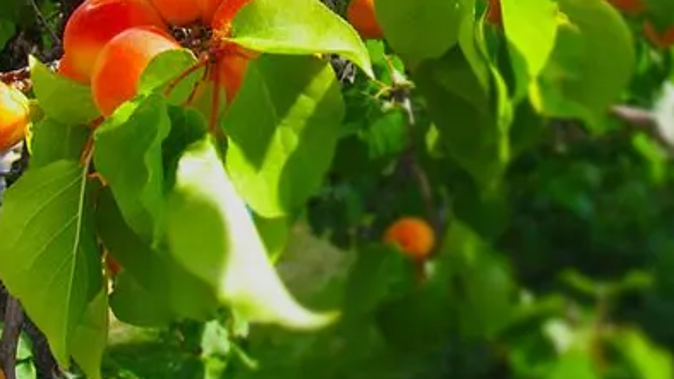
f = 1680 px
What depth does the camera see the green leaf at 48,249 at? Roughly is fine. Tell me briefly.
Answer:
The camera sees the green leaf at 48,249 at a depth of 67 centimeters.
